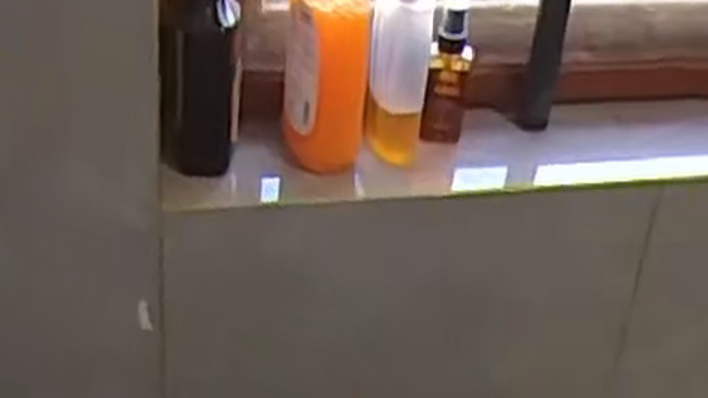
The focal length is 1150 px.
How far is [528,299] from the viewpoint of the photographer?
116.6 cm

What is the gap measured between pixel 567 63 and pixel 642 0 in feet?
0.335

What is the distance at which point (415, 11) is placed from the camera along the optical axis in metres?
0.960

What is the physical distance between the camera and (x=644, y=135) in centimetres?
115.7

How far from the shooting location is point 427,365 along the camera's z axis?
1.224 m

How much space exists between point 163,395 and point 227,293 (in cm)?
14.3

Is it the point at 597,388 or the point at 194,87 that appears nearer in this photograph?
the point at 194,87

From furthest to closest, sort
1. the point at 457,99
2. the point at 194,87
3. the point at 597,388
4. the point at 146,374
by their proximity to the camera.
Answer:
the point at 597,388 > the point at 146,374 > the point at 457,99 > the point at 194,87

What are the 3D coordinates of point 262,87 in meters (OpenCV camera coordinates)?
(-0.083, -0.101, 1.037)

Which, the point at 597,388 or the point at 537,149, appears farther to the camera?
the point at 597,388

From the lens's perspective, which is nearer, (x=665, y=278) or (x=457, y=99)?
(x=457, y=99)

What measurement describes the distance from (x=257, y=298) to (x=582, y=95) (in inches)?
15.02

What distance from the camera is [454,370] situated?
122.7 centimetres

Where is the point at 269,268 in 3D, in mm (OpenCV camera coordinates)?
(-81, 66, 1101)

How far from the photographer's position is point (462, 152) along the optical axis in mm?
1063

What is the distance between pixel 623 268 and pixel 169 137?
1.580 feet

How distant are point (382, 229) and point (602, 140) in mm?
248

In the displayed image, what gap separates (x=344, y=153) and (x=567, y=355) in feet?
1.289

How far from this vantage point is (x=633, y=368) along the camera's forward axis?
1244 millimetres

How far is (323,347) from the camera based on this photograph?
1192 mm

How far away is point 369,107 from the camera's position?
98.5cm

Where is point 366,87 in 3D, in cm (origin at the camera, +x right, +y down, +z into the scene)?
(1.0, -9.4, 97.3)

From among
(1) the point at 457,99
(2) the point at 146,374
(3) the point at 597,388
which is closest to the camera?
(1) the point at 457,99
